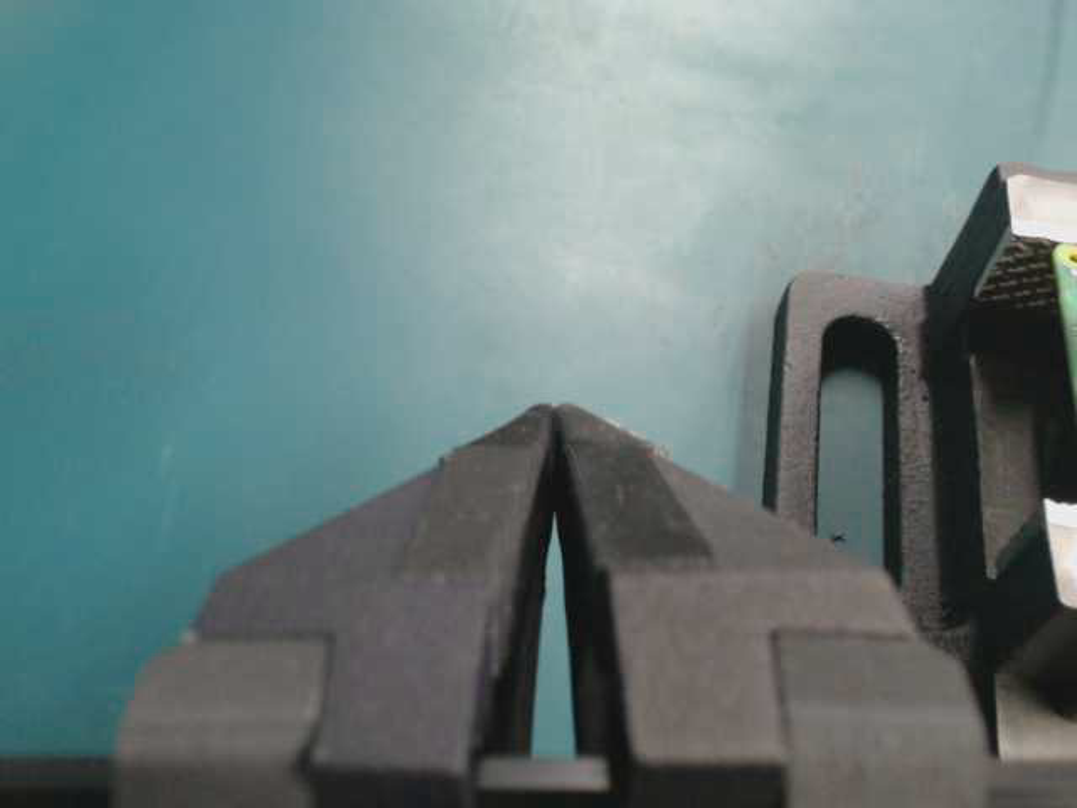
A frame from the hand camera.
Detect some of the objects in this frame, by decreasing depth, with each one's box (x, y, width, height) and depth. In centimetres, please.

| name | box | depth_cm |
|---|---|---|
| black metal bracket | [764, 165, 313, 599] | 20.5 |
| green circuit board | [1053, 244, 24, 157] | 19.6 |

